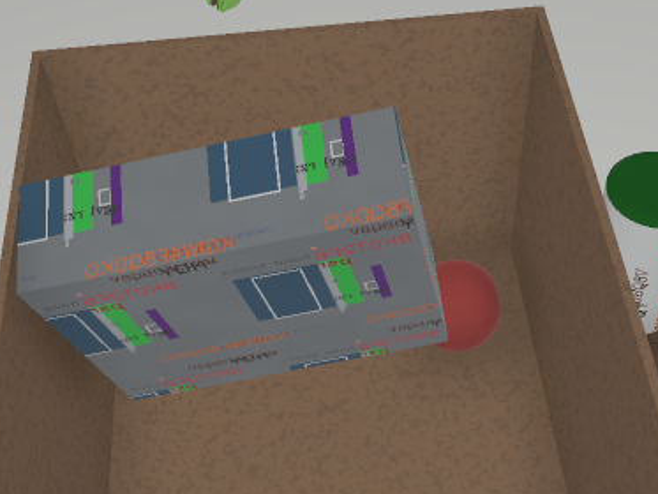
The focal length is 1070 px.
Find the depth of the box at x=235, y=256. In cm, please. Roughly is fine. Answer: Roughly 52 cm.
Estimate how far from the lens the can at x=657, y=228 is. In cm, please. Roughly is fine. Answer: Around 65 cm.
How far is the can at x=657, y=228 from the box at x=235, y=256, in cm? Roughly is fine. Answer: Straight line: 28 cm.
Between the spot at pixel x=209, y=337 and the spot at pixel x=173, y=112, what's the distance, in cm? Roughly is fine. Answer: Best guess: 15 cm.
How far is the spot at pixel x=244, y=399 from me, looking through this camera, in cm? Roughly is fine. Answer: 73 cm or so.
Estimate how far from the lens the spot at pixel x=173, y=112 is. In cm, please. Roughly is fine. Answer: Its depth is about 67 cm.
